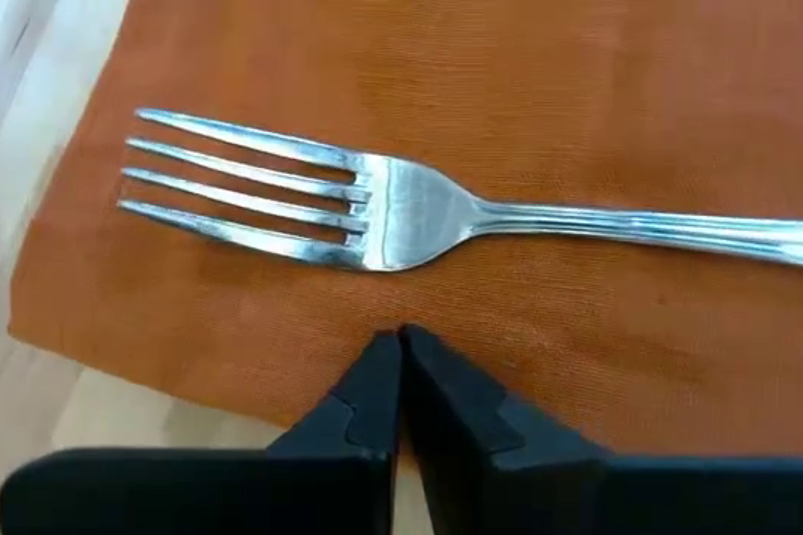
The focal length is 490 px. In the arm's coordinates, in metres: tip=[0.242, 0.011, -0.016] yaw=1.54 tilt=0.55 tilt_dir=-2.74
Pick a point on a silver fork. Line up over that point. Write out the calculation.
Silver fork: at (402, 210)
Spot straight below the gripper: (389, 358)
Gap right in the image ≈ 0.005 m
Gap up in the image ≈ 0.031 m
Image right, in the arm's axes = (cos(yaw), sin(yaw)) = (cos(1.54), sin(1.54)) = (0.031, 1.000)
Image up, in the arm's axes = (-sin(yaw), cos(yaw)) = (-1.000, 0.031)
Move = gap right × image right + gap up × image up = 0.005 × (0.031, 1.000) + 0.031 × (-1.000, 0.031) = (-0.031, 0.006) m
Goal = tip + move = (0.242, 0.011) + (-0.031, 0.006) = (0.211, 0.017) m
Length of the move = √((-0.031)² + 0.006²) = 0.032 m
Lined up to begin with (within 0.02 m)? 0.032 ≥ 0.02, so no
